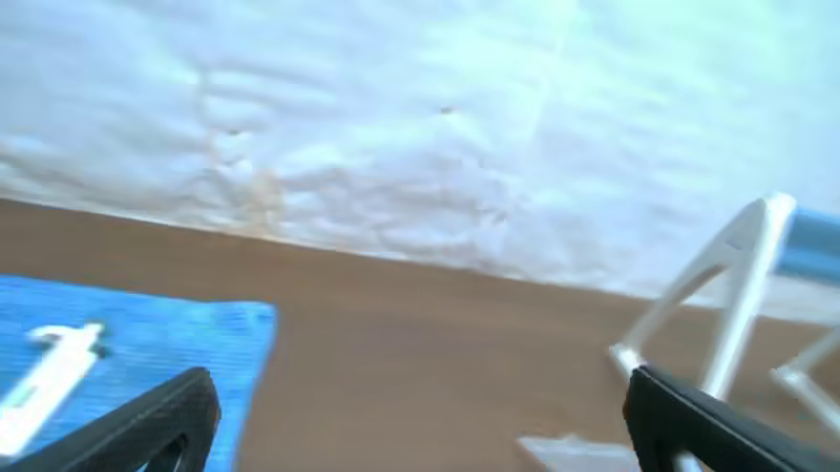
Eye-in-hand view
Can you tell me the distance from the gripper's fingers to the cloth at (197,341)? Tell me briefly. From the end effector fingertips to the cloth at (197,341) it is 41.9 centimetres.
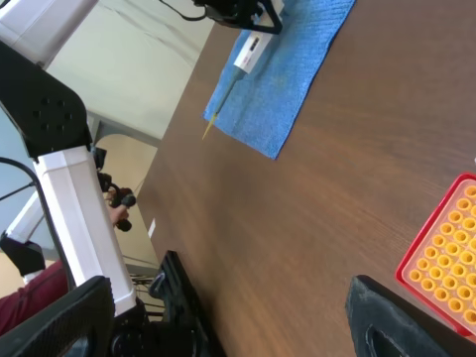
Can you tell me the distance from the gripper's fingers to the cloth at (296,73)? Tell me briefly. From the end effector fingertips to the cloth at (296,73) it is 43.9 centimetres.
